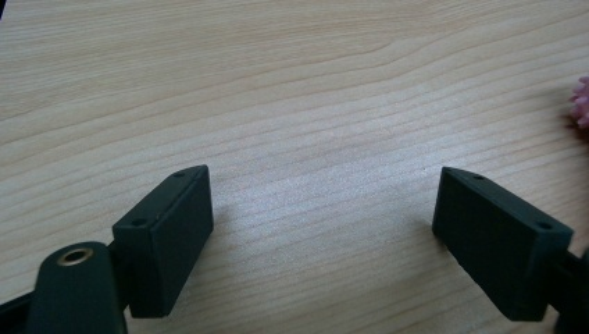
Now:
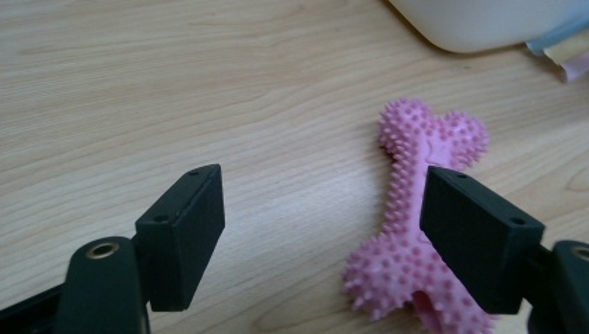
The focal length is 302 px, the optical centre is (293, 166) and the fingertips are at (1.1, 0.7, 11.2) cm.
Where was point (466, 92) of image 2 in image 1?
out of view
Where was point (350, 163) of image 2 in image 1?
[526, 147]
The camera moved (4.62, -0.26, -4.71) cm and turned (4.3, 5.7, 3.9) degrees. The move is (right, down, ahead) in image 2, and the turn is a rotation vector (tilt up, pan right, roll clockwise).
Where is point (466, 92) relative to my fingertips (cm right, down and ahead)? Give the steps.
In image 1: out of view, so can't triangulate
Depth: about 21.3 cm
Right of the camera = (x - centre x) * depth / focal length = (466 - 293) * 21.3 / 302 = 12.2 cm
Down from the camera = (y - centre y) * depth / focal length = (92 - 166) * 21.3 / 302 = -5.2 cm
From the fingertips = (right, down, depth) - fingertips = (12.2, -5.2, 21.3) - (1.1, 0.7, 11.2) = (11.1, -5.9, 10.1) cm
Between the fingers? no
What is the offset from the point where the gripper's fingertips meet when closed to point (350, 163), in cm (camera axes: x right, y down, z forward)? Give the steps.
In image 1: (526, 147)
Lens distortion: small
With the camera's turn undone = (526, 147) rotated by (-4.3, -5.7, -3.9) degrees = (480, 156)
Shift in x = 480 - 350 = 130 px
Pixels from centre = 480 - 293 = 187 px
Depth = (focal length * move right - pixels from centre * move ahead) / shift = (302 * 4.62 - 187 * (-4.71)) / 130 = (1395.24 - (-880.77)) / 130 = 2276.01 / 130 = 17.5 cm
Right of the camera = (x - centre x) * depth / focal length = (350 - 293) * 17.5 / 302 = 3.3 cm
Down from the camera = (y - centre y) * depth / focal length = (163 - 166) * 17.5 / 302 = -0.2 cm
From the fingertips = (right, down, depth) - fingertips = (3.3, -0.2, 17.5) - (1.1, 0.7, 11.2) = (2.2, -0.9, 6.3) cm
Between the fingers? no
